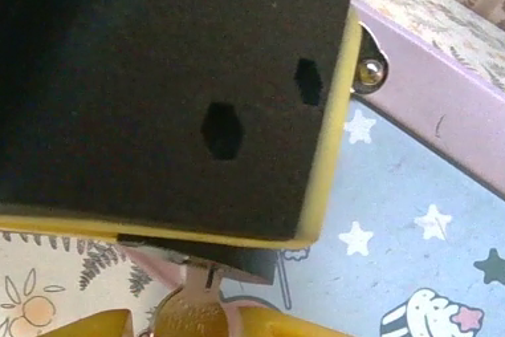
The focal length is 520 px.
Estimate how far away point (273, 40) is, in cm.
5.6
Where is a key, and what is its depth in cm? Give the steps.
Location: (191, 320)
Edge pixels: (151, 326), (228, 331)
Apparent size = √((228 − 151)² + (331 − 326)²) = 77 px
Real size ≈ 1.3 cm
Distance = focal length × real size / apparent size = 520 × 1.3 / 77 = 8.8 cm
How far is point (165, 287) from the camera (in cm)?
19.3
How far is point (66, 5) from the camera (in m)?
0.04
